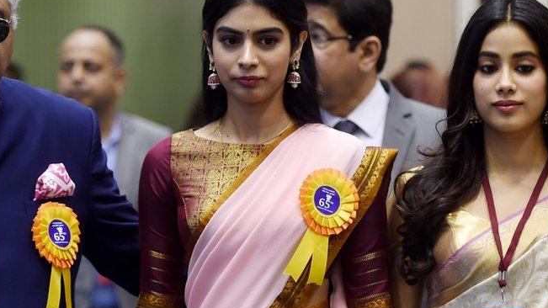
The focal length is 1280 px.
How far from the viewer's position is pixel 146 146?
588 centimetres

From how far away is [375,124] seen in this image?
477cm

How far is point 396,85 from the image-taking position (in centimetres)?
672

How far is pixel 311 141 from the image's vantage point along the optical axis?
11.6ft

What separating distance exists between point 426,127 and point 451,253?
47.4 inches

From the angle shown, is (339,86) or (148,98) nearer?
(339,86)

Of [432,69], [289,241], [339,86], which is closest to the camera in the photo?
[289,241]

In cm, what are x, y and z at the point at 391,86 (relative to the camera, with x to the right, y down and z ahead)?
(45, -26, 495)

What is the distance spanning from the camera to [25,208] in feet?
11.5

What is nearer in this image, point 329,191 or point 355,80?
point 329,191

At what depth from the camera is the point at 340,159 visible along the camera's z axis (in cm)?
349

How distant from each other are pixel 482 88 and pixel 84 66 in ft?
10.2

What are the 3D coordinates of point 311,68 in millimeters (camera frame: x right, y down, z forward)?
(104, -241, 3630)

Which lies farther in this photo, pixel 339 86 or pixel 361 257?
pixel 339 86

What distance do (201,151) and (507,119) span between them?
0.84 meters

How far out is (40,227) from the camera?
346 centimetres

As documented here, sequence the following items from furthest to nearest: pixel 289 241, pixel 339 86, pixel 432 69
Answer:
pixel 432 69 > pixel 339 86 > pixel 289 241

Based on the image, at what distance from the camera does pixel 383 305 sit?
11.4 feet

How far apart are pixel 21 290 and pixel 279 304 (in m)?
0.69

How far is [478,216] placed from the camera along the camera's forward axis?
11.6 feet

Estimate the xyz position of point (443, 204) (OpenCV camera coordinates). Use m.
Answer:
(0.47, 0.14, 3.55)

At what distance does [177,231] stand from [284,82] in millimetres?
507

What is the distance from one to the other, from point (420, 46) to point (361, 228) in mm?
4325
